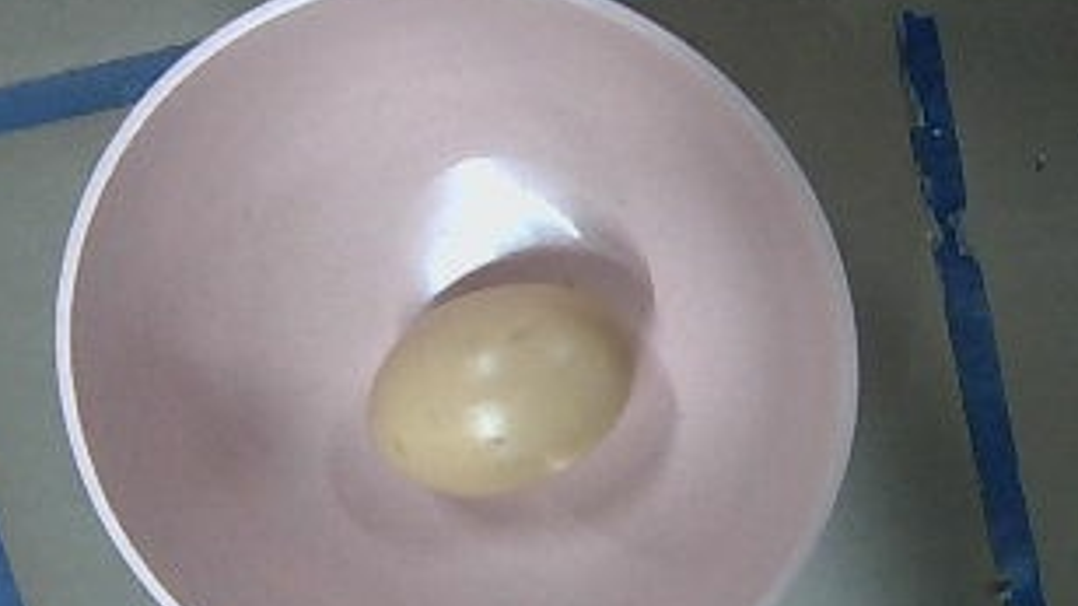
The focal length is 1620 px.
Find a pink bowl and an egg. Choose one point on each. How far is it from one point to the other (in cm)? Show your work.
Pink bowl: pixel (397, 138), depth ≈ 30.7 cm
Egg: pixel (505, 383), depth ≈ 33.0 cm
Difference across the image ≈ 5.1 cm
Depth difference = 33.0 − 30.7 = 2.3 cm
Distance = √(difference across the image² + depth difference²) = √(5.1² + 2.3²) = 5.6 cm
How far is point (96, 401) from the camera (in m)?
0.282
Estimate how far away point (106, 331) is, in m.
0.283
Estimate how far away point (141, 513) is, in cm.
28.7
